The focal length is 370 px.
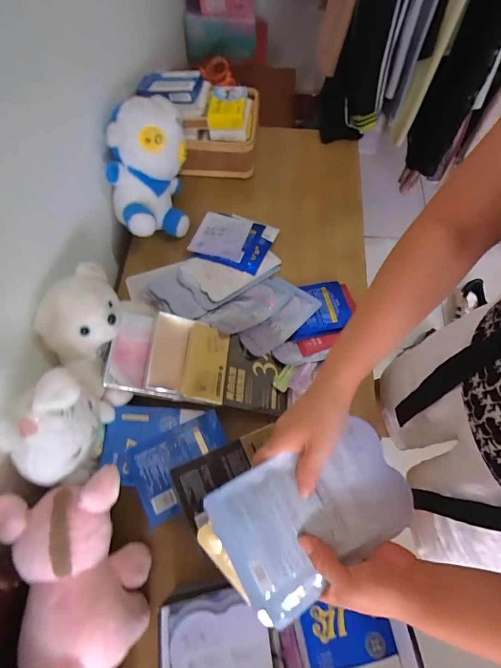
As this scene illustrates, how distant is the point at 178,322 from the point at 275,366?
18.3 cm

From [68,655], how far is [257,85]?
1.588 metres

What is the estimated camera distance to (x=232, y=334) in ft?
2.068

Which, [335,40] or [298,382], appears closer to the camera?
[298,382]

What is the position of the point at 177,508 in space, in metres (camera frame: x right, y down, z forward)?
(-0.106, 0.256, 0.539)

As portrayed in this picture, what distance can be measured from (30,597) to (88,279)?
0.409m

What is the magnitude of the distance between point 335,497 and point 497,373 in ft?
0.679

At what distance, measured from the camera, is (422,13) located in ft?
2.541

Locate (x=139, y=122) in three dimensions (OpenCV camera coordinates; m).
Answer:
(-0.204, -0.389, 0.677)

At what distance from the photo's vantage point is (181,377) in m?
0.577

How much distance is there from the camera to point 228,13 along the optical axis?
4.249 ft

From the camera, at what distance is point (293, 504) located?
38.0 cm

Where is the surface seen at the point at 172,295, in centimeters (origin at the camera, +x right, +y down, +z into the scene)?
(-14.9, -7.3, 70.1)

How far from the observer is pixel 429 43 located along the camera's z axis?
81.6 cm

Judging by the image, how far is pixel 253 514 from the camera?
1.218ft

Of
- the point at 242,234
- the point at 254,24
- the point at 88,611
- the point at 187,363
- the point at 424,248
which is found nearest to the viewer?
the point at 424,248

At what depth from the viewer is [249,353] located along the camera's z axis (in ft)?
2.085

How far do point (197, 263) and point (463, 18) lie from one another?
750 mm

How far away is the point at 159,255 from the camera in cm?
77.8

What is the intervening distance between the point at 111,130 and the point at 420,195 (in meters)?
1.059

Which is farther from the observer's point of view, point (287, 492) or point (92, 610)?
point (92, 610)

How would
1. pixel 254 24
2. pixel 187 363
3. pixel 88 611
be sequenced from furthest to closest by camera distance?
pixel 254 24
pixel 187 363
pixel 88 611
